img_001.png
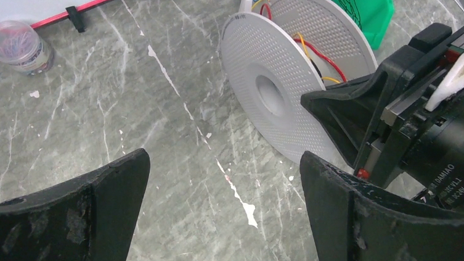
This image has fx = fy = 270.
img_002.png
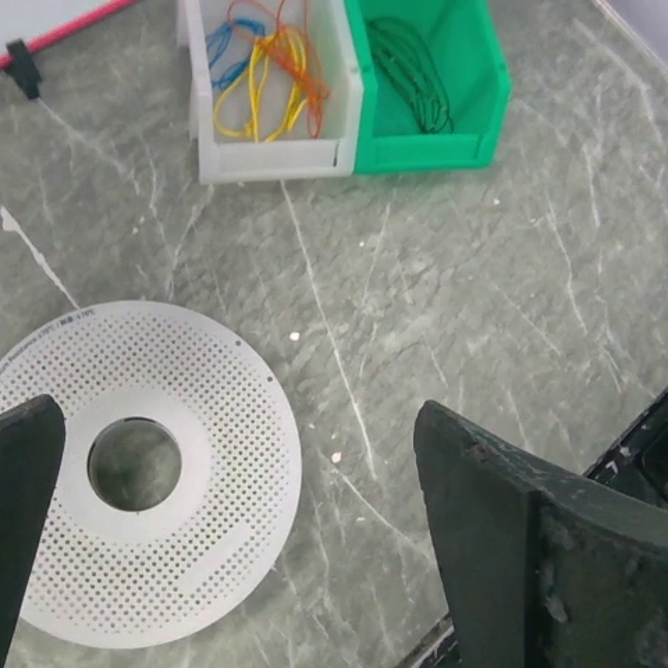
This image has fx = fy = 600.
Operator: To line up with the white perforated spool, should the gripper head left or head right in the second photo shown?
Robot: Left
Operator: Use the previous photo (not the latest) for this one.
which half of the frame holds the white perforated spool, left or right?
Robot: Right
